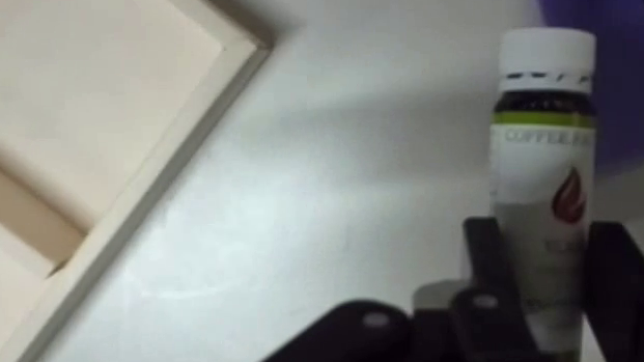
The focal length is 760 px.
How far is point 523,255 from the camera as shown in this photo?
0.530 ft

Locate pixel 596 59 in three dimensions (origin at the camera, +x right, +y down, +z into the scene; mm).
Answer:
(88, -39, 236)

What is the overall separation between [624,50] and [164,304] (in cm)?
17.3

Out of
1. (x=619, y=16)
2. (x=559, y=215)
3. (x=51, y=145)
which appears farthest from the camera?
(x=51, y=145)

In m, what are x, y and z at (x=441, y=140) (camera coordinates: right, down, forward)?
(0.039, -0.013, 0.245)

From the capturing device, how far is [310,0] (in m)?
0.244

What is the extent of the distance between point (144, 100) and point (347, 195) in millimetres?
72

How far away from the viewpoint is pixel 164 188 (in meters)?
0.254

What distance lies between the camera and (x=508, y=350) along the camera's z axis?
10.6 cm

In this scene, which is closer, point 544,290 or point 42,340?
point 544,290

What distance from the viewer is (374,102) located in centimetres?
24.6

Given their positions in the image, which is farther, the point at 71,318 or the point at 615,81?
the point at 71,318

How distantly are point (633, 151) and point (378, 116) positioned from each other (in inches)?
3.32

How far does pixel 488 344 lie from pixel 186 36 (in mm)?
170

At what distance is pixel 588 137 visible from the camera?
6.40 inches

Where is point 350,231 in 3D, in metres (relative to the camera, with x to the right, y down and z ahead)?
(0.010, 0.017, 0.253)

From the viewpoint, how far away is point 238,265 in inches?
10.16

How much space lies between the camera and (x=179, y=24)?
0.249 metres

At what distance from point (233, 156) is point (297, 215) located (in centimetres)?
2.8

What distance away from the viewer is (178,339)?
0.264 metres

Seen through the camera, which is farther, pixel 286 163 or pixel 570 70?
pixel 286 163

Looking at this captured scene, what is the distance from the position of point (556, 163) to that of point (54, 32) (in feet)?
0.553

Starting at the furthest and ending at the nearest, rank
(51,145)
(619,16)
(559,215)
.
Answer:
(51,145) > (619,16) > (559,215)
